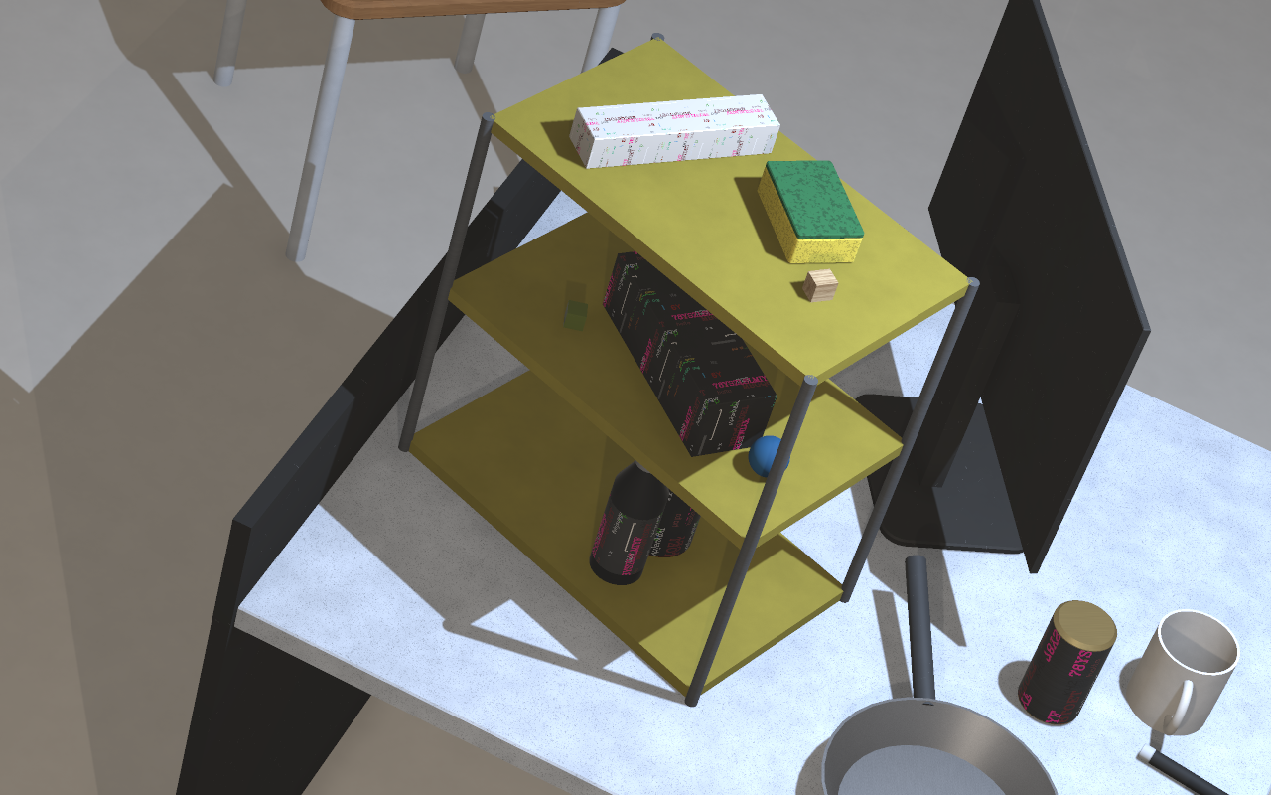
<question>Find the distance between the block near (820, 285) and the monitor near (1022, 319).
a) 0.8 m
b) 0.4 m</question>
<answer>b</answer>
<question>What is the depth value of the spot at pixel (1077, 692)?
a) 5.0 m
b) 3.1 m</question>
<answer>b</answer>
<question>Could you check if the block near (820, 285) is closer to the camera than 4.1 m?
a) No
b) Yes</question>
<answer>b</answer>
